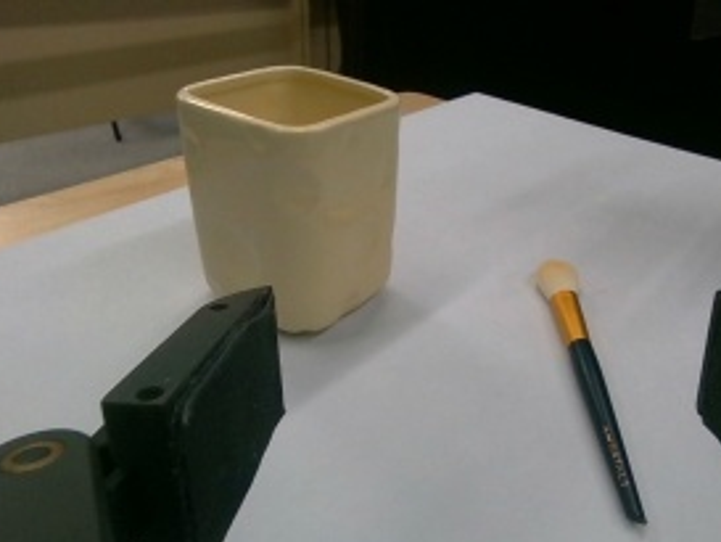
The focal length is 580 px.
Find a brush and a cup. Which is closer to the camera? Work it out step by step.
Brush: at (592, 384), depth ~ 27.3 cm
Cup: at (289, 191), depth ~ 24.4 cm
Comparison: 24.4 < 27.3
Closer: cup
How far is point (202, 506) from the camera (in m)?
0.073
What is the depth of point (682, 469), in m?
0.251
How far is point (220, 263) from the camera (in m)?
0.288
